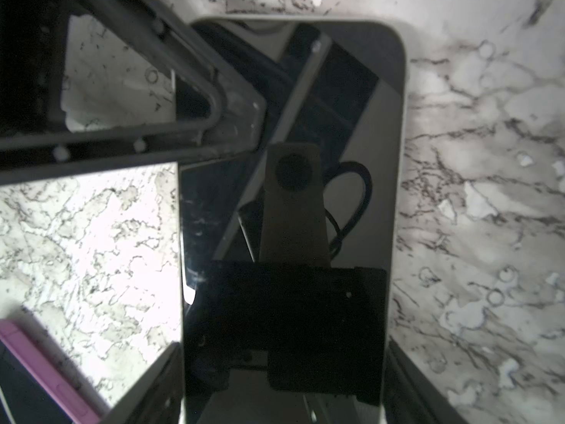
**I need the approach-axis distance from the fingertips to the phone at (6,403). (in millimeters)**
11

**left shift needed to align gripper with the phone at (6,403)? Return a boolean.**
true

